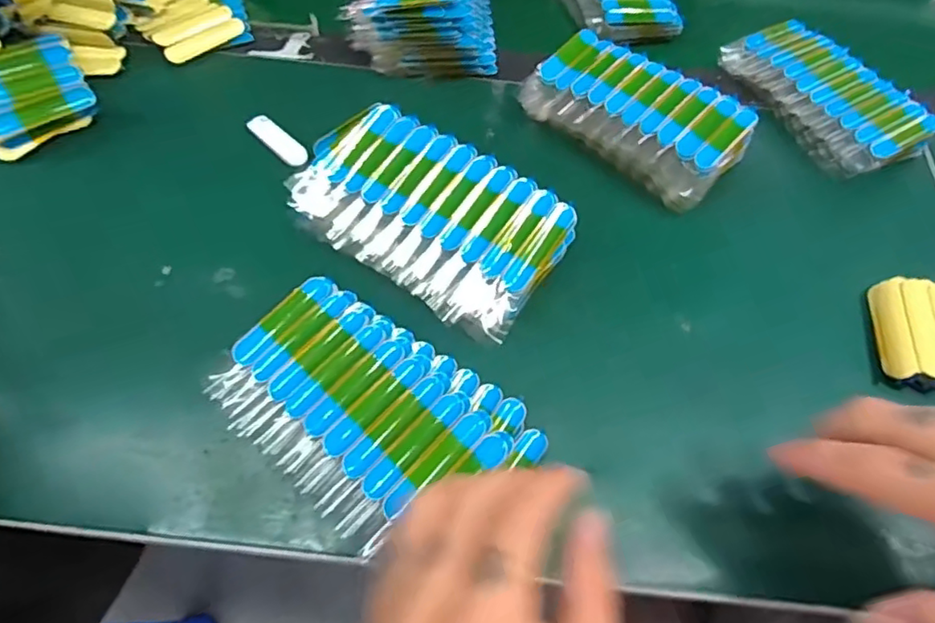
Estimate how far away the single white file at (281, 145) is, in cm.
41.7
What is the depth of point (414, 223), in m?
0.354
